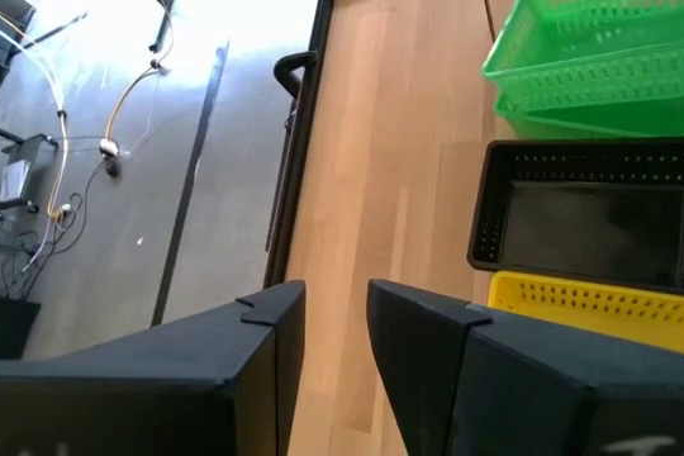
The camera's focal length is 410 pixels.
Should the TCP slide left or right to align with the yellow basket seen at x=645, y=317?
right
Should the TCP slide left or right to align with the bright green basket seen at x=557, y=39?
right
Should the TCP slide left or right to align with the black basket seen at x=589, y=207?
right
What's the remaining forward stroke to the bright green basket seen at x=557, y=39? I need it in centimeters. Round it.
about 36cm
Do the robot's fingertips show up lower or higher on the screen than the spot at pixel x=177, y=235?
lower
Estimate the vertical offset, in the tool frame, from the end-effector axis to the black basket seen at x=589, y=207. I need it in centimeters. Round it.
4cm down
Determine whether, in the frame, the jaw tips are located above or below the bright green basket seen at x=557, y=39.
below
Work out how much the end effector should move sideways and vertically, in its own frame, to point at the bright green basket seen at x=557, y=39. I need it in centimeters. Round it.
25cm right and 10cm up
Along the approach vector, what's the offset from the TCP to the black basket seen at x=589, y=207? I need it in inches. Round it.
about 9in
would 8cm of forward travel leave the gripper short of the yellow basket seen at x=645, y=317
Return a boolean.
true
